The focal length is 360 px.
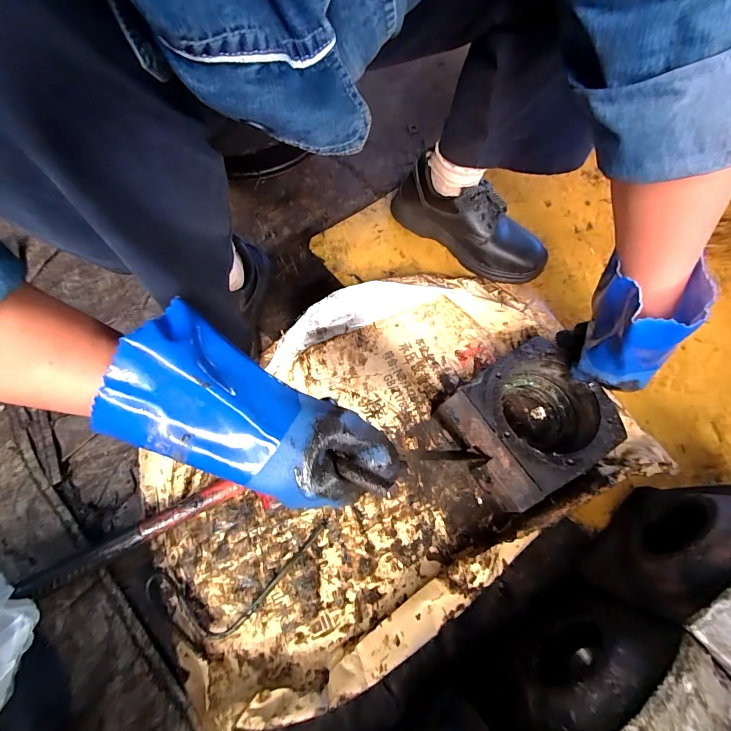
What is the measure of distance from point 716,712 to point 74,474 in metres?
0.695

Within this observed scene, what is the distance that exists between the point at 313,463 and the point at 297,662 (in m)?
0.312

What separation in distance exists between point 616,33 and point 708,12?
38 mm

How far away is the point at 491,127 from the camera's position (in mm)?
409

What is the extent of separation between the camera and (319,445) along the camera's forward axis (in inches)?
9.96

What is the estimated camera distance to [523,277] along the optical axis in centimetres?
57.9

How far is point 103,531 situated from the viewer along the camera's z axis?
0.459 m

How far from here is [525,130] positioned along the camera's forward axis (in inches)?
16.43

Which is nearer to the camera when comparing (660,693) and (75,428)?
(660,693)

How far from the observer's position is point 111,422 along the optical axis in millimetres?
239

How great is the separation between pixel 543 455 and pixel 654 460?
13.7 centimetres

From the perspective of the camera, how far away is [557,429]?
1.625 ft

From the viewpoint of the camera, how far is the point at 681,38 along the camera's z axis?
0.194 metres

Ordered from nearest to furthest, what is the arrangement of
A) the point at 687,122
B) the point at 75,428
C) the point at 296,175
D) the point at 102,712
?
1. the point at 687,122
2. the point at 102,712
3. the point at 75,428
4. the point at 296,175

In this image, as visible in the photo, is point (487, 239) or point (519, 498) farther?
point (487, 239)

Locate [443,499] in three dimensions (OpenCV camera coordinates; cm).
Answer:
(10.1, 17.5, 47.1)

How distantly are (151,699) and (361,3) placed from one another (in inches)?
25.45

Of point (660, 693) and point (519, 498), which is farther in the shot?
point (519, 498)

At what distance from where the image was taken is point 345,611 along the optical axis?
0.427 metres

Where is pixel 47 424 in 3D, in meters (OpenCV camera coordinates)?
(-0.454, 0.085, 0.505)

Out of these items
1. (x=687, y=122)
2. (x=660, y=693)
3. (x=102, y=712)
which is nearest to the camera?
(x=687, y=122)

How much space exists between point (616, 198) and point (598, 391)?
24.2 centimetres

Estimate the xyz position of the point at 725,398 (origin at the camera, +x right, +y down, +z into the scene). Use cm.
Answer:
(51.3, 4.7, 52.7)
